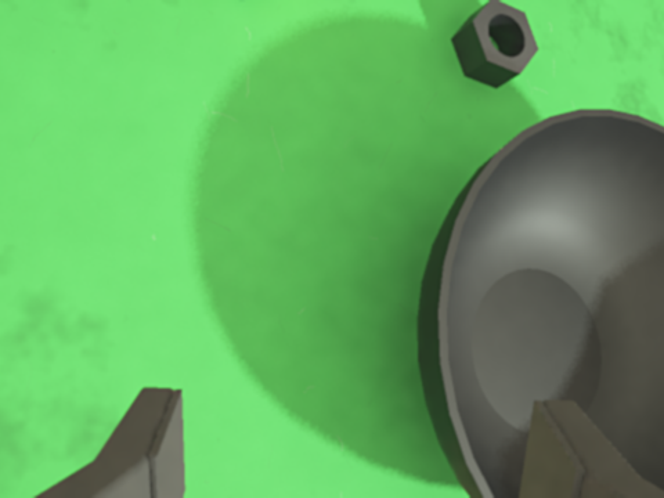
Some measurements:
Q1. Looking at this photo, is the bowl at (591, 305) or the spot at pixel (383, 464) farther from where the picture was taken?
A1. The bowl at (591, 305) is the farther one.

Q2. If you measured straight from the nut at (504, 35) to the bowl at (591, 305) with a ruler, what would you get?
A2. roughly 13.2cm

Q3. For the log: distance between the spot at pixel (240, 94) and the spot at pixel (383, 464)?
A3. I'd say 15.3cm.

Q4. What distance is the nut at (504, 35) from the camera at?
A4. That's 31.0cm.

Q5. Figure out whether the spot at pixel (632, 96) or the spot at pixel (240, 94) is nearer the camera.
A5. That's the spot at pixel (240, 94).

